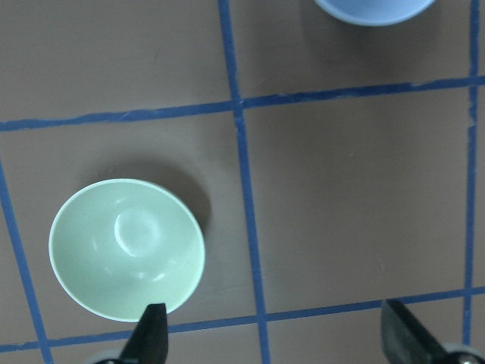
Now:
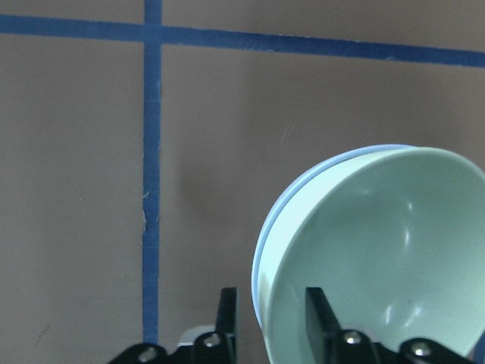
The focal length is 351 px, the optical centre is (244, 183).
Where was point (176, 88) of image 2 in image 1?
out of view
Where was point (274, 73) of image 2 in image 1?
out of view
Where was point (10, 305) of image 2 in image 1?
[137, 33]
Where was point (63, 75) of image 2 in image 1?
out of view
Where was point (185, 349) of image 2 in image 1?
on the gripper
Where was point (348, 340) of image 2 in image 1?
on the gripper
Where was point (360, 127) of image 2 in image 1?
out of view
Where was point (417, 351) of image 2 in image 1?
on the gripper
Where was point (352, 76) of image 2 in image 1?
out of view
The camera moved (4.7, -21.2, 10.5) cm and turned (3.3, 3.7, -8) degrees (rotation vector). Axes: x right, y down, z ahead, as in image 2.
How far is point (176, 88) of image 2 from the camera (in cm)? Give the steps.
Match in image 1: out of view, so can't triangulate
Estimated depth ≈ 20.9 cm
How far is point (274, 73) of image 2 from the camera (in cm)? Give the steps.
Match in image 1: out of view, so can't triangulate
Estimated depth ≈ 21.2 cm
